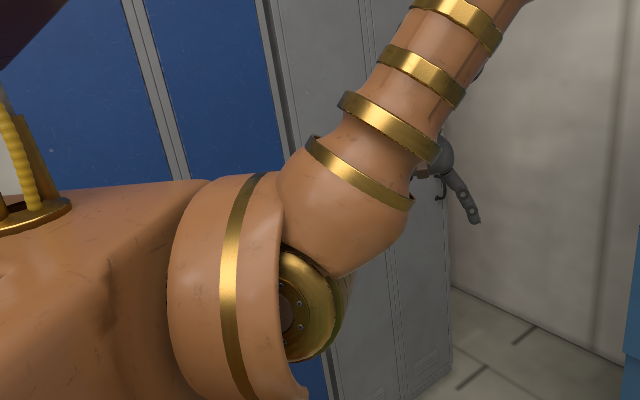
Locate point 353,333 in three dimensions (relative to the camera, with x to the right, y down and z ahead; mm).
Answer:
(117, 466, 1438)

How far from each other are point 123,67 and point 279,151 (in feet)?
1.383

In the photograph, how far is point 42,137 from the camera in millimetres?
821

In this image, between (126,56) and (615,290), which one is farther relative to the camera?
(615,290)

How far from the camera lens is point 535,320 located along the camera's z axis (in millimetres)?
2040

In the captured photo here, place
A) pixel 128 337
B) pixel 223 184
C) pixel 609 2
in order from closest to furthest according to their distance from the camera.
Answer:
1. pixel 128 337
2. pixel 223 184
3. pixel 609 2

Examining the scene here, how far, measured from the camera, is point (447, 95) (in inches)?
11.68

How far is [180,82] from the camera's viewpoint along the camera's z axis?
94.2 cm

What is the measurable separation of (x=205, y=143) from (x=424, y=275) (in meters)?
0.992

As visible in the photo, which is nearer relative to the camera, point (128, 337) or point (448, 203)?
point (128, 337)

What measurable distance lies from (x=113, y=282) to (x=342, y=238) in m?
0.158

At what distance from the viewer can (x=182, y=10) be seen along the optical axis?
0.911 metres

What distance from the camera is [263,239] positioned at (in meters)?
0.290

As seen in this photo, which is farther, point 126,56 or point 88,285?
point 126,56

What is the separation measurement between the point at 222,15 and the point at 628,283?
1.753 meters

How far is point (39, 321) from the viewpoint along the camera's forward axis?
21.8 cm

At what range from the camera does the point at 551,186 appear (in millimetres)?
1753

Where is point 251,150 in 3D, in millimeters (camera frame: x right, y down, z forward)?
(-179, -129, 1075)

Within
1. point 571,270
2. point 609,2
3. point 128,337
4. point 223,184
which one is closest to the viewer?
point 128,337

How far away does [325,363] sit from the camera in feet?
4.575

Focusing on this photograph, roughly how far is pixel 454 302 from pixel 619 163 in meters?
1.122

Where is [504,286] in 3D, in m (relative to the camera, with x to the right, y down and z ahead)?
(0.957, 0.448, 2.135)

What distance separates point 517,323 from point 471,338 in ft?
0.859
